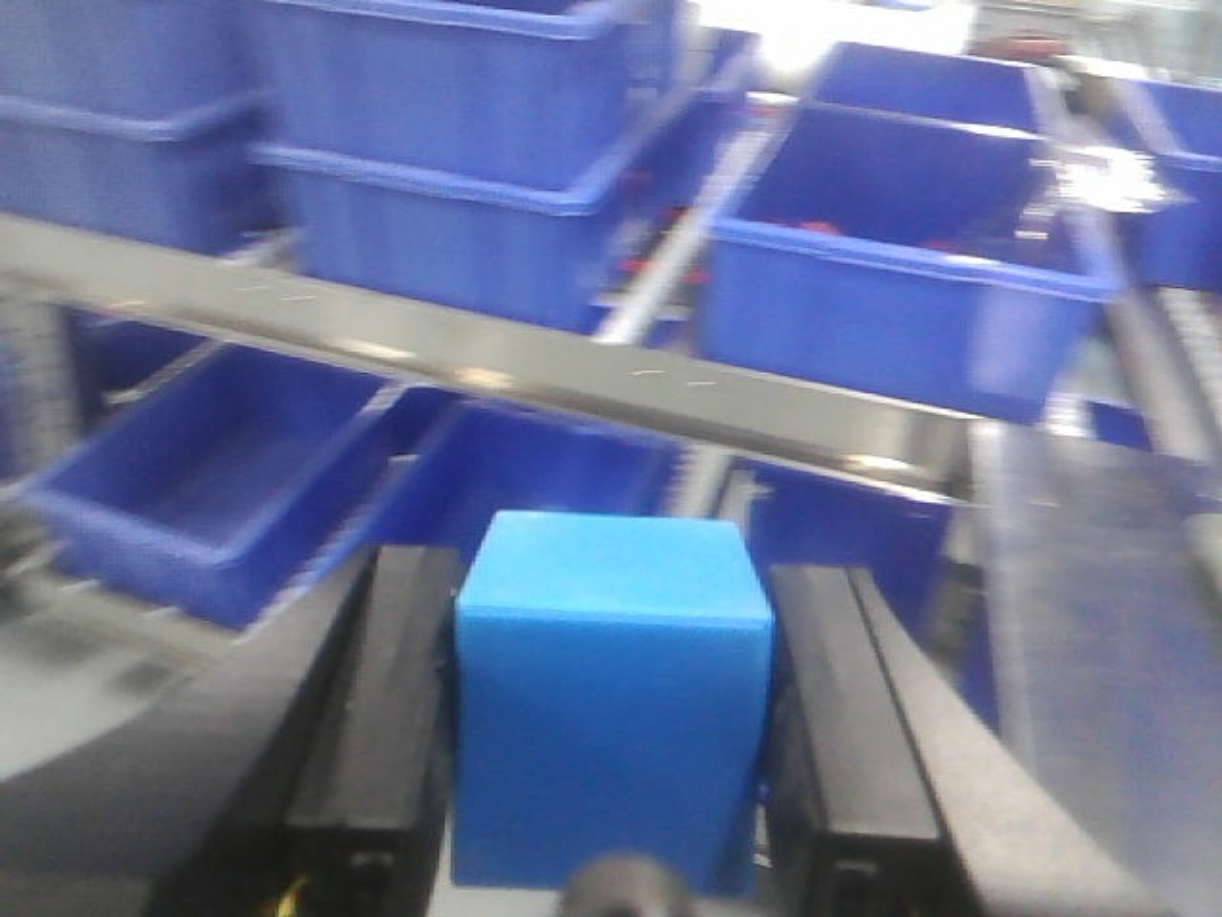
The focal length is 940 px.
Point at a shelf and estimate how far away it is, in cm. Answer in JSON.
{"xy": [478, 363], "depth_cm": 93.1}
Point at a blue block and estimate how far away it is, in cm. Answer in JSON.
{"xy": [613, 696], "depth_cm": 10.6}
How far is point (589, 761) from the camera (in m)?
0.110
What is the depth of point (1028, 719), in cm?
48.7
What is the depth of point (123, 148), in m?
0.896
